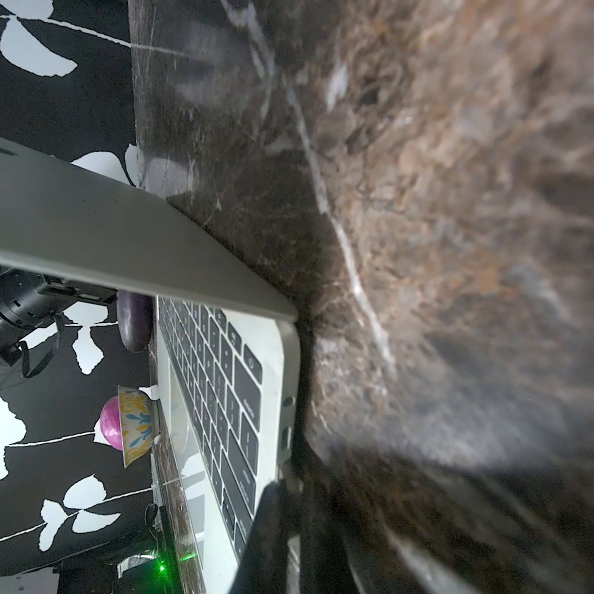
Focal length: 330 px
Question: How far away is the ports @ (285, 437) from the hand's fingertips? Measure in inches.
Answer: 0.6 inches.

